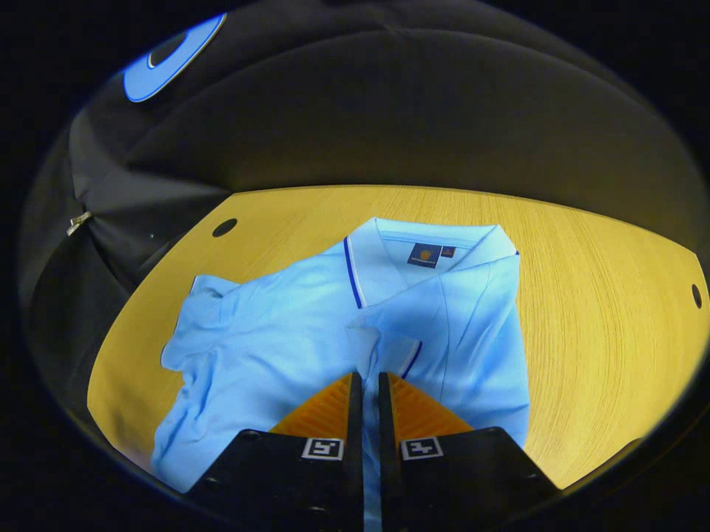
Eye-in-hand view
pixel [532, 361] depth (from camera)	129 mm
pixel [235, 159] depth (from camera)	334 mm
pixel [519, 420] depth (from camera)	95 mm
